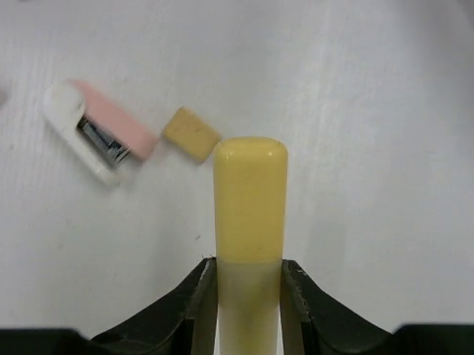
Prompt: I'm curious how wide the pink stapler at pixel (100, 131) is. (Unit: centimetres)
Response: About 3.6 centimetres

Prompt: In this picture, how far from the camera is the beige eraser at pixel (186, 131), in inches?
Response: About 9.4 inches

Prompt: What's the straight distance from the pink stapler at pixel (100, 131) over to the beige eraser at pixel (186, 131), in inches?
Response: About 2.0 inches

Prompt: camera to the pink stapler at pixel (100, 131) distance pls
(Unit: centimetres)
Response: About 22.5 centimetres

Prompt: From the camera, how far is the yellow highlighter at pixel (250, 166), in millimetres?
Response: About 116 millimetres

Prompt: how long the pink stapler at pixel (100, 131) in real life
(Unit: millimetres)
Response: About 56 millimetres

